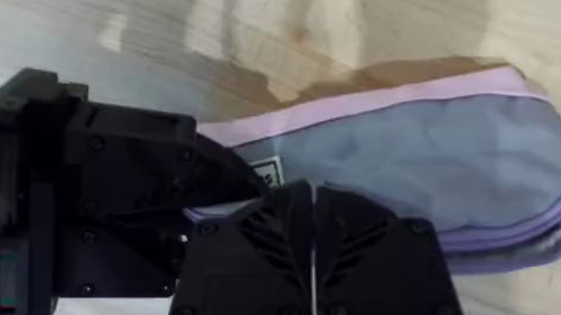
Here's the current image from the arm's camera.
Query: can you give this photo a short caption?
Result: a black robot gripper reaches toward a soft blue-grey fabric item with pink and purple edges.
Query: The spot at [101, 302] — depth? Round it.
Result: Close to 40 cm.
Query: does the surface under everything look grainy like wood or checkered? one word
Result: grainy
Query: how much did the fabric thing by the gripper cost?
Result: i can't tell what it cost from this photo.
